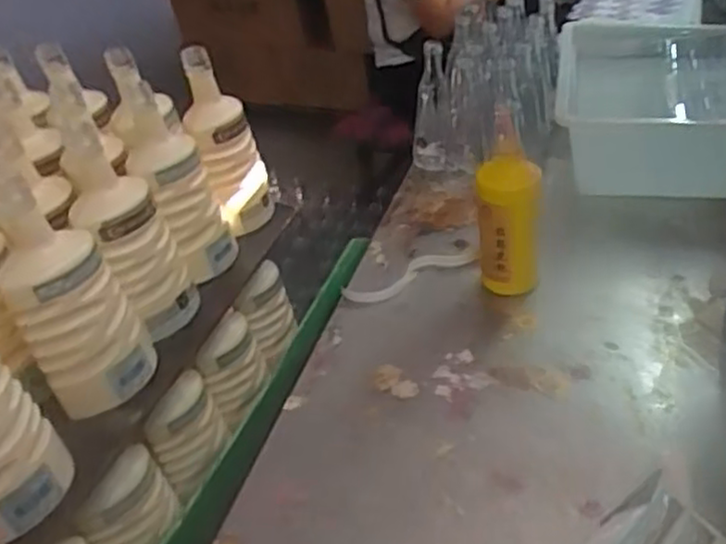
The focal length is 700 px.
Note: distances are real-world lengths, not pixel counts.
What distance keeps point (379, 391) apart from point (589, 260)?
16.10 inches

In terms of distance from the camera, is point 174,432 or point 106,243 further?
point 174,432

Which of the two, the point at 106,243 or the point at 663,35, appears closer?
the point at 106,243

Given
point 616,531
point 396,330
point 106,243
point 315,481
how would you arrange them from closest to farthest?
1. point 616,531
2. point 315,481
3. point 106,243
4. point 396,330

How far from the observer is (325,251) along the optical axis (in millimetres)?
1527

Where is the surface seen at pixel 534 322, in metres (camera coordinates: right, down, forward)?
(0.212, 0.063, 0.846)

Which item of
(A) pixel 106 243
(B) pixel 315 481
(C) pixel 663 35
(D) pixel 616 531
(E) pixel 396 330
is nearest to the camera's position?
(D) pixel 616 531

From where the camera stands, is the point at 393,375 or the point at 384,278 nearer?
the point at 393,375

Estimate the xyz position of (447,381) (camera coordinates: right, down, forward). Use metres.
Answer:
(0.097, 0.122, 0.790)

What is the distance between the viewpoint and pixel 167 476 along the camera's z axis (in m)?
0.94

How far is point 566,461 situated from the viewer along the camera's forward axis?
2.216 feet

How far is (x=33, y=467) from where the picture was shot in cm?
68.2

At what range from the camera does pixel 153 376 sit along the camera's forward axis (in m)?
0.83

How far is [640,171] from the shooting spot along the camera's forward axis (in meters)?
1.02

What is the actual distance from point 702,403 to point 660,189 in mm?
439

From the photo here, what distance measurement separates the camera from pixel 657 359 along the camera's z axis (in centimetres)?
77.0

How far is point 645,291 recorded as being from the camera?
86.5 centimetres

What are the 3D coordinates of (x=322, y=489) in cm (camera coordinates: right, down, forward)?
(-3.2, 20.6, 70.4)

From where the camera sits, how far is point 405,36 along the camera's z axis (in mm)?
1520

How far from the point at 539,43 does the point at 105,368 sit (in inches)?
30.42

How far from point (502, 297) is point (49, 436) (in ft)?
1.61

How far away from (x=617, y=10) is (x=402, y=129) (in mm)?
600

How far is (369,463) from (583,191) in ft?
2.00
